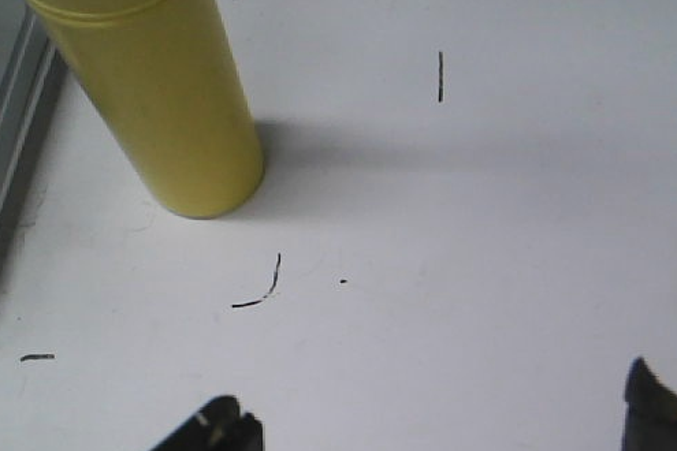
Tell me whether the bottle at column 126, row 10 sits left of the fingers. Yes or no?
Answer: yes
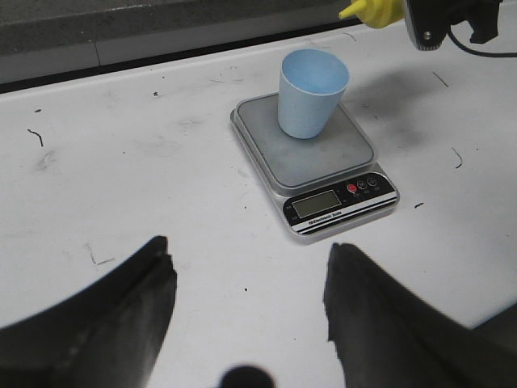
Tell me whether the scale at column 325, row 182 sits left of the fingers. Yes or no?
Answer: no
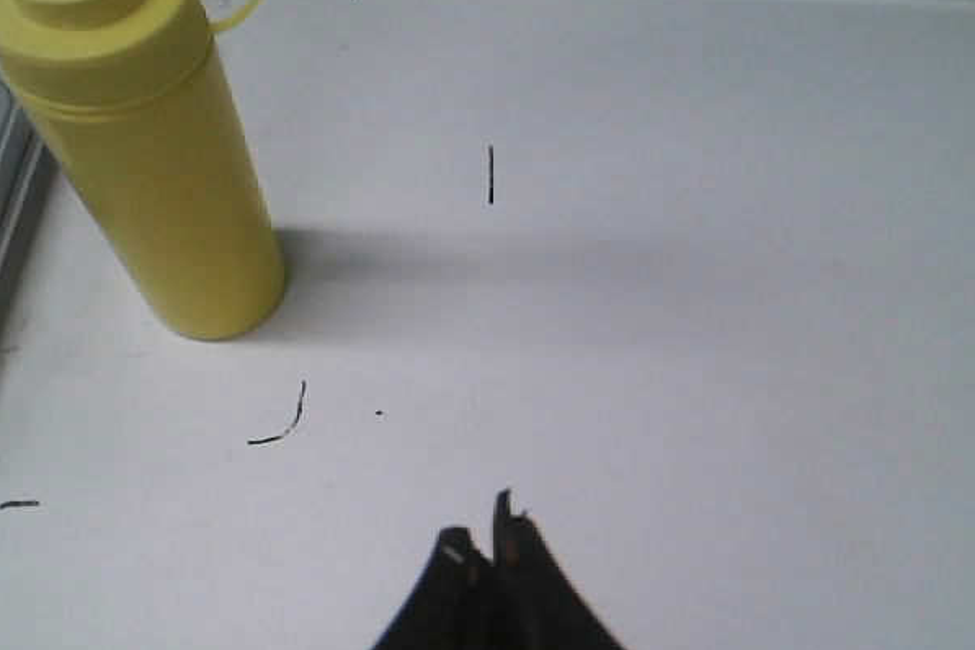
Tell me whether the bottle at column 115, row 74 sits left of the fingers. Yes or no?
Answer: yes
